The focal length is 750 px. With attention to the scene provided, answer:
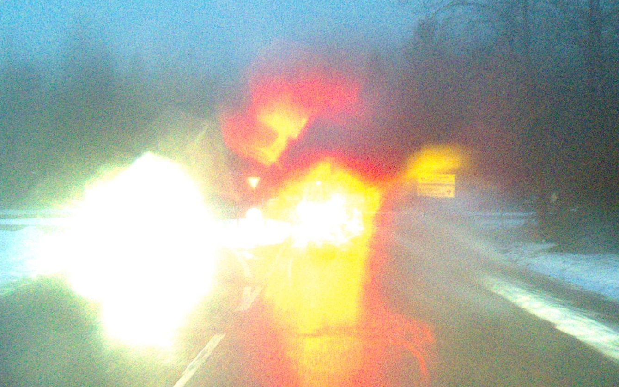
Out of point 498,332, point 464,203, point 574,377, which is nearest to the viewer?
point 574,377

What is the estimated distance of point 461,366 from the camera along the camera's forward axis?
24.1ft

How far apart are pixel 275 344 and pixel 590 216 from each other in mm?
19280

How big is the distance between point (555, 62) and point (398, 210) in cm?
1652

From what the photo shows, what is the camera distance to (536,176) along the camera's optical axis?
2894 centimetres

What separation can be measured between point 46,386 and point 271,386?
1.99 m

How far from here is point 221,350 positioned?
8.17m

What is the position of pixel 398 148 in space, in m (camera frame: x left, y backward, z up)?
(-5.26, -43.74, 2.51)

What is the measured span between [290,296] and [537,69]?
923 inches

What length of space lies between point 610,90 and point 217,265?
1650 centimetres

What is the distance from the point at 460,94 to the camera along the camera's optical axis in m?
42.9

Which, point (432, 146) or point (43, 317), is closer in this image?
point (43, 317)

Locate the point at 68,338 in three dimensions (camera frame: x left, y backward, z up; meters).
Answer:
(2.90, -9.15, -1.67)

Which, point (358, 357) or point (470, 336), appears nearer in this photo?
point (358, 357)

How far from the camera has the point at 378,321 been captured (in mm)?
10236

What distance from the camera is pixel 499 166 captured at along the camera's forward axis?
42.7 metres

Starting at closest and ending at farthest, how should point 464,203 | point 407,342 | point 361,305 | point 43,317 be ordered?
1. point 407,342
2. point 43,317
3. point 361,305
4. point 464,203

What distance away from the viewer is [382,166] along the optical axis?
43667mm

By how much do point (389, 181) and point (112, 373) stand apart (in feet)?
123

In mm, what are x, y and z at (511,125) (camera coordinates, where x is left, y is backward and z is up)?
(-8506, -31123, 2725)

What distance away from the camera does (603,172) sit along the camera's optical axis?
26465 millimetres

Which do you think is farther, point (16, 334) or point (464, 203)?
point (464, 203)

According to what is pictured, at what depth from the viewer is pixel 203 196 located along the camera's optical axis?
3078cm
